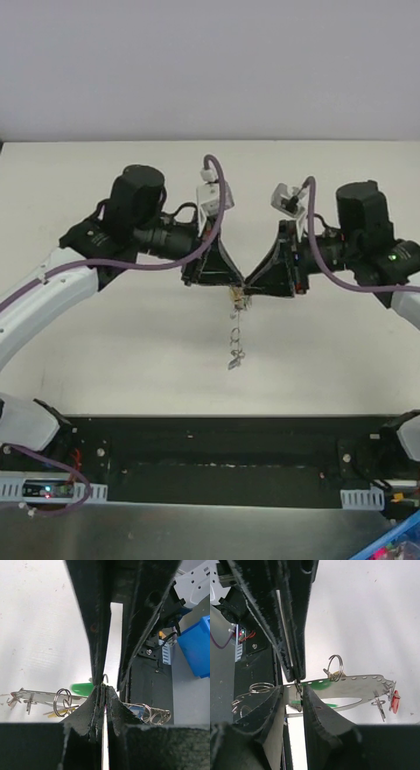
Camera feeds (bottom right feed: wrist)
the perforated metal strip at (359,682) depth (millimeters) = 185
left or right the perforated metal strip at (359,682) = right
